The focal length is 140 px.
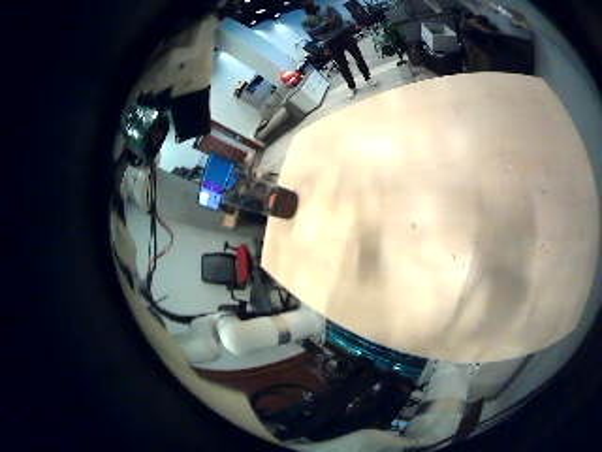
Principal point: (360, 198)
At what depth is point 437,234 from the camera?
9.70 inches

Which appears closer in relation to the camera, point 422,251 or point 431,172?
point 422,251

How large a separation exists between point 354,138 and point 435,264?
422mm

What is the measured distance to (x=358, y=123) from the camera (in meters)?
0.462

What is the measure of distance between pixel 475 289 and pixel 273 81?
4.298m

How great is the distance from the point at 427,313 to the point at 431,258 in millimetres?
110

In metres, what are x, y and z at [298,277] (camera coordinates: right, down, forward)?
(-0.212, 0.263, 0.411)

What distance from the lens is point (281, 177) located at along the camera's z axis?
2.213ft

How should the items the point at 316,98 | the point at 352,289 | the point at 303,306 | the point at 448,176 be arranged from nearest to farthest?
the point at 448,176 < the point at 352,289 < the point at 303,306 < the point at 316,98

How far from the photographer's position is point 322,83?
2.392 metres

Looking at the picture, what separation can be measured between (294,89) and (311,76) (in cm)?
43.1

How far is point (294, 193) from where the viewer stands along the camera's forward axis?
1.716 ft

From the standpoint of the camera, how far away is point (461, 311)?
6.87 inches

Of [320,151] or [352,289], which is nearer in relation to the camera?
[352,289]

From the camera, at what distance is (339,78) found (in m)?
2.518

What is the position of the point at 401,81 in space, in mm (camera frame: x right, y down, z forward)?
(524, -1528, 1463)

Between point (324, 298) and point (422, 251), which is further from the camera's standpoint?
point (324, 298)

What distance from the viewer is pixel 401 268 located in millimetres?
263

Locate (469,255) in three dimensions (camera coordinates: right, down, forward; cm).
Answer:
(19.4, 10.1, 20.3)

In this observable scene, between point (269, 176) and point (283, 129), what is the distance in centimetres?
183.0

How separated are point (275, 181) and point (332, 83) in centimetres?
254.6

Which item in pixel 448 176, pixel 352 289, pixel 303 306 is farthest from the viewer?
pixel 303 306

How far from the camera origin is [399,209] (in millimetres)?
301
